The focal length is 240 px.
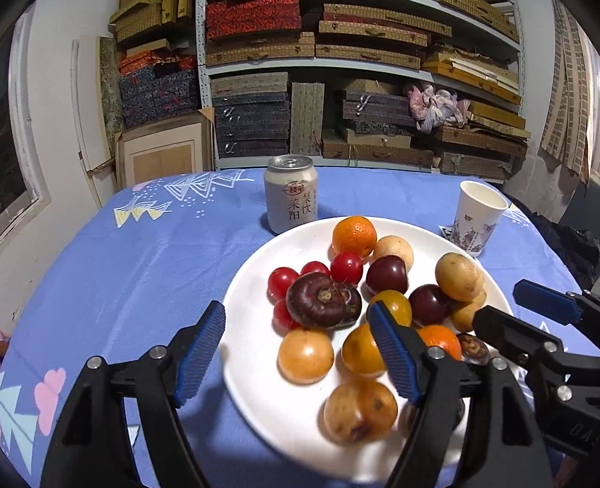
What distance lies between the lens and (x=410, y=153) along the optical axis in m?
1.130

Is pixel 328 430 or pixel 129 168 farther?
pixel 129 168

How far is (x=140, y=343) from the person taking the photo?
172 mm

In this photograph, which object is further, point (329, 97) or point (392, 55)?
point (329, 97)

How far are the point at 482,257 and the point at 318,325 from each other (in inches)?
10.49

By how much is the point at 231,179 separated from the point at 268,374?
0.350 meters

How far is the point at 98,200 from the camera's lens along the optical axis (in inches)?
39.08

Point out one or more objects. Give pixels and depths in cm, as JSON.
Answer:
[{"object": "dark fruit", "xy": [324, 300], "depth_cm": 15.8}, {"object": "piled plate", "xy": [254, 299], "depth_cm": 19.3}, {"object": "fruit-crowded plate", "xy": [254, 361], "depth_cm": 15.1}]

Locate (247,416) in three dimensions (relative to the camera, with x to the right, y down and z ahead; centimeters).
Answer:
(-2.9, 9.6, 10.6)

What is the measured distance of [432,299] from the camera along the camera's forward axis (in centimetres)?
16.6

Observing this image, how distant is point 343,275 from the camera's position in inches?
8.10

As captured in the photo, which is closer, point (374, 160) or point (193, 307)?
point (193, 307)

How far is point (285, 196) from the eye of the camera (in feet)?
0.867

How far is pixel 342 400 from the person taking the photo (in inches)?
4.22

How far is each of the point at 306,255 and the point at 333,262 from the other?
0.037 metres

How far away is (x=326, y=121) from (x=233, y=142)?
20.98 inches

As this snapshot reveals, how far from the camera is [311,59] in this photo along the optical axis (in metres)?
0.878

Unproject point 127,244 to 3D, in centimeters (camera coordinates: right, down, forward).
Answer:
(-25.3, 0.1, 28.6)
